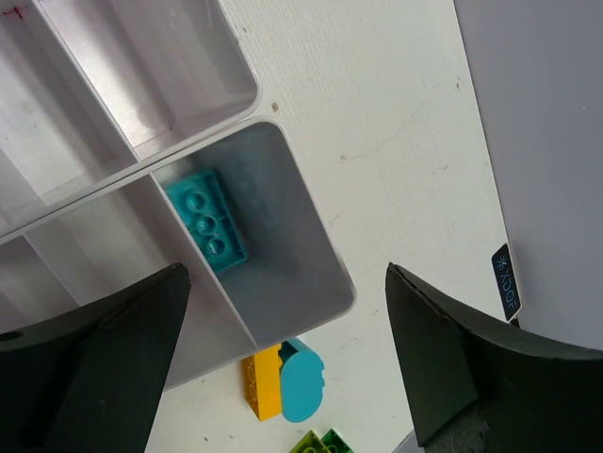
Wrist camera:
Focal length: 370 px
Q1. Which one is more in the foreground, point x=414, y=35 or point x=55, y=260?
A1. Point x=55, y=260 is nearer the lens.

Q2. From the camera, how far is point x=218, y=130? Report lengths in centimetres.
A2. Approximately 13.5 cm.

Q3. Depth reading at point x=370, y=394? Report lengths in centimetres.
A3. Looks like 38.2 cm.

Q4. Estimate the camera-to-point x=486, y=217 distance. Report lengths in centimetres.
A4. That's 42.8 cm.

